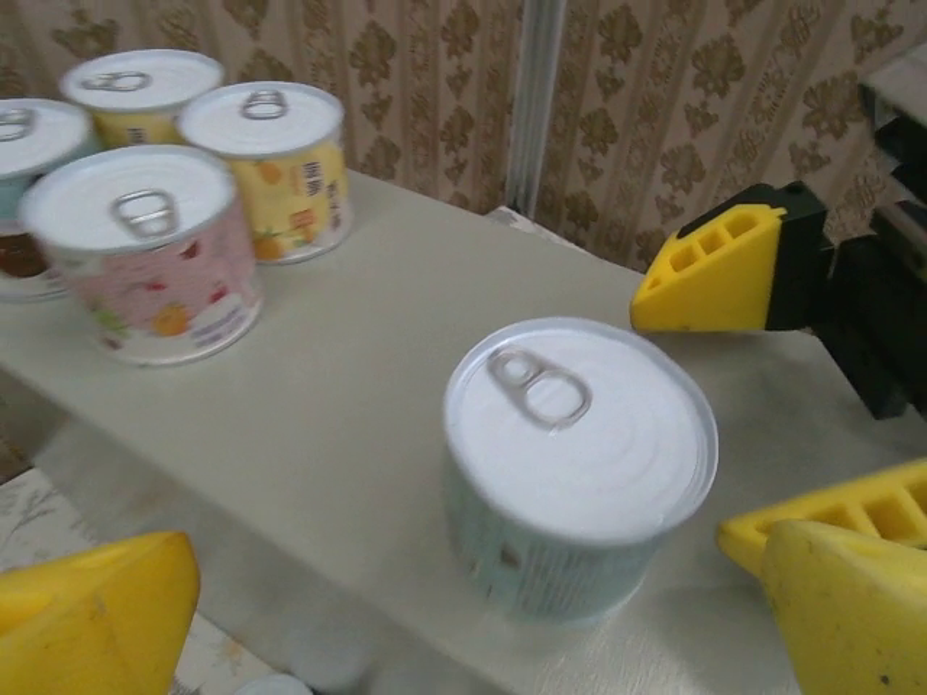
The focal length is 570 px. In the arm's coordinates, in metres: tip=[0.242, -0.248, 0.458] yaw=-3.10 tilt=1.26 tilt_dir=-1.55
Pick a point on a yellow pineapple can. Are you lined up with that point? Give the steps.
Yellow pineapple can: at (275, 131)
Going straight down, the gripper lands: below the picture
Error right in the picture ~ -0.090 m
Error up in the picture ~ 0.217 m
Picture right, in the arm's axes = (cos(yaw), sin(yaw)) = (cos(-3.10), sin(-3.10)) = (-0.999, -0.042)
Picture up, in the arm's axes = (-sin(yaw), cos(yaw)) = (0.042, -0.999)
Move = error right * picture right + error up * picture up = -0.090 * (-0.999, -0.042) + 0.217 * (0.042, -0.999) = (0.099, -0.213) m
New position = tip + move = (0.242, -0.248) + (0.099, -0.213) = (0.341, -0.461) m
Length of the move = sqrt(0.099**2 + (-0.213)**2) = 0.235 m
Lined up (within 0.02 m)? 0.235 >= 0.02, so no
